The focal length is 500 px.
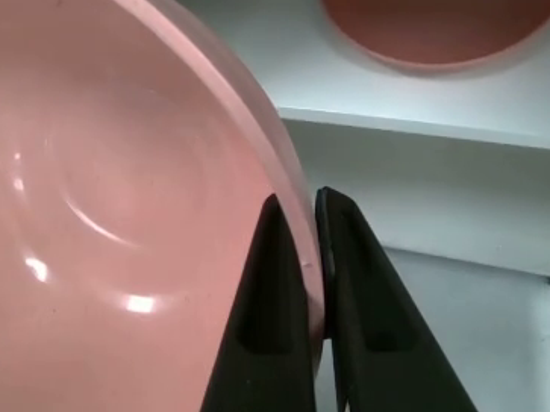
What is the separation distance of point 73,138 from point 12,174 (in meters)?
0.024

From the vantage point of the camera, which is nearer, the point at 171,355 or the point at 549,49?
the point at 171,355

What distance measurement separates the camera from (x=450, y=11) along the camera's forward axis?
33.2cm

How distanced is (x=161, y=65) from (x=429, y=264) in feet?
1.931

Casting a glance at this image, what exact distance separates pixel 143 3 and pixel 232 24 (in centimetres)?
30.5

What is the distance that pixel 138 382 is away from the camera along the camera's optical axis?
0.158m

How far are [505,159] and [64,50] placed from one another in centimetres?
52.0

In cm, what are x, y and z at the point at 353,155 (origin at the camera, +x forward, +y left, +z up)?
(60.4, -9.6, 6.1)

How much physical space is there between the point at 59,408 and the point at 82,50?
10.9 cm

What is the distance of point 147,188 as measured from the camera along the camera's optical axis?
0.534 ft

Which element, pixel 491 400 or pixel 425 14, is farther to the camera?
pixel 491 400

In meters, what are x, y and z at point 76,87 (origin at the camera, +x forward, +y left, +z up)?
(0.149, 0.060, 0.036)

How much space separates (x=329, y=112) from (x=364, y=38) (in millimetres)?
54

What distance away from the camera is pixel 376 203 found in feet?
1.920

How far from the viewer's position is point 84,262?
172 millimetres

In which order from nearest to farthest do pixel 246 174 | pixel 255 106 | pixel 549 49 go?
pixel 255 106 < pixel 246 174 < pixel 549 49

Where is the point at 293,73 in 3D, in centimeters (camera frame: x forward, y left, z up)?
(34.5, -1.3, 9.2)

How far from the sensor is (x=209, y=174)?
14.9 cm

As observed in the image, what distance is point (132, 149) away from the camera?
0.158 metres

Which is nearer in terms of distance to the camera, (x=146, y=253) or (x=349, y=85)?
(x=146, y=253)

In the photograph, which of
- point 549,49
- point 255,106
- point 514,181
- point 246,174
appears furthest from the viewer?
point 514,181

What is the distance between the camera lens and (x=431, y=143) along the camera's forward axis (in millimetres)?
579

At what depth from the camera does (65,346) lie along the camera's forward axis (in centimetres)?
16.4
